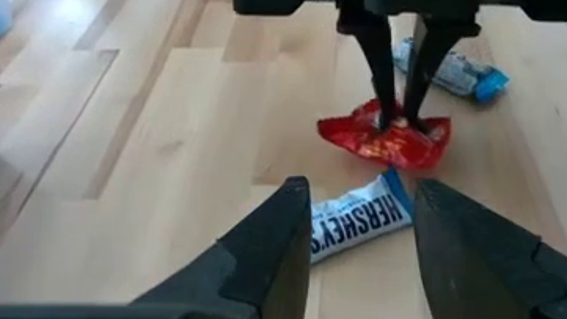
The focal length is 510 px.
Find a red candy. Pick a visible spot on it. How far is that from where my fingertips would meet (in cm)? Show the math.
Where the fingertips would meet: at (364, 199), depth ≈ 11.0 cm
Red candy: at (409, 150), depth ≈ 28.5 cm
Forward = object depth − fingertip depth = 28.5 − 11.0 = 17.5 cm
Right of the fingertips ≈ 4.1 cm
Down from the fingertips ≈ 0.3 cm
Distance = √(forward² + right² + down²) = √(17.5² + 4.1² + 0.3²) = 18.0 cm
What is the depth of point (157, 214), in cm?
28.0
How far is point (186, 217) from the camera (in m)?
0.28
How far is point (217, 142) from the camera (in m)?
0.32
